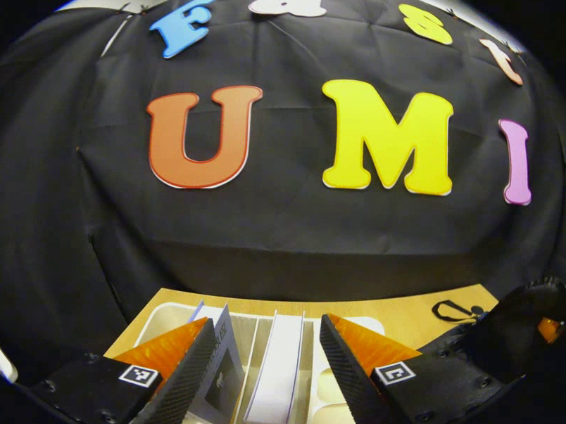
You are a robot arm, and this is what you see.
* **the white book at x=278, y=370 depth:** 6 inches
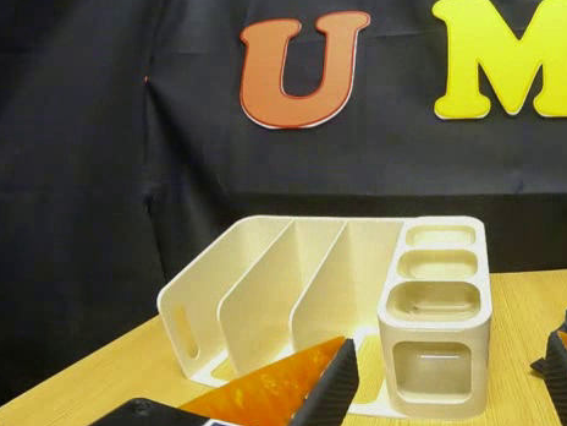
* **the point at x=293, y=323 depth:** 14 inches
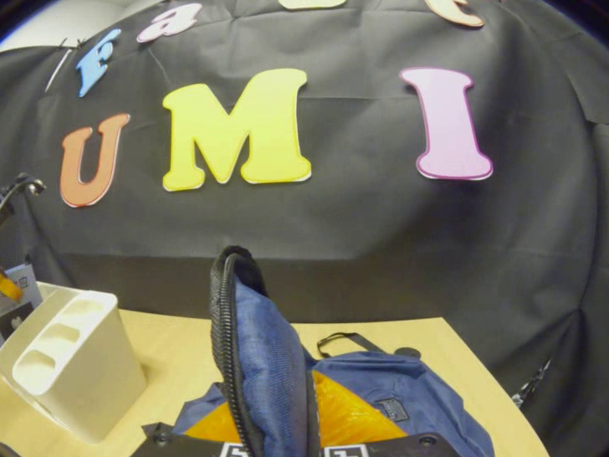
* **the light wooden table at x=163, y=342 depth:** 19 inches
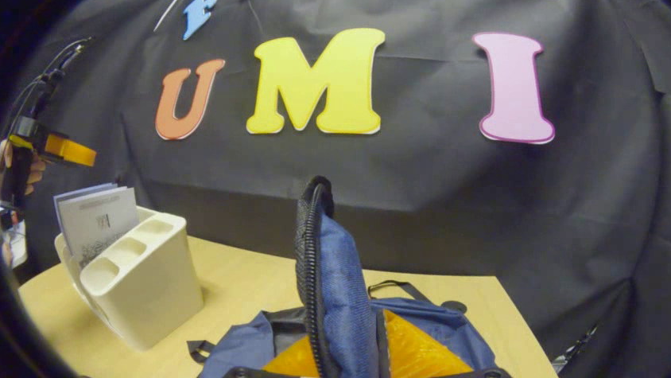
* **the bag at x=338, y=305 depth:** 4 inches
